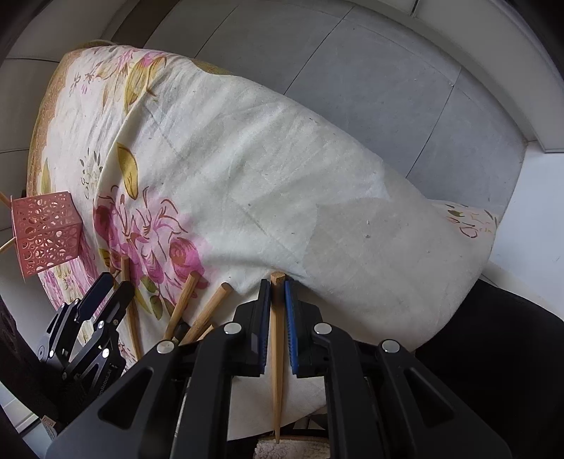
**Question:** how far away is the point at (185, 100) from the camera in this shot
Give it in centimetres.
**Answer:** 11.6 centimetres

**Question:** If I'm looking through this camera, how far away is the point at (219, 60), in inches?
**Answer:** 15.7 inches

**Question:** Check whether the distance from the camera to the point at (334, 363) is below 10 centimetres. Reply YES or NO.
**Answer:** YES

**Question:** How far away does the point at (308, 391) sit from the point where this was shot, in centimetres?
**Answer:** 14.0 centimetres

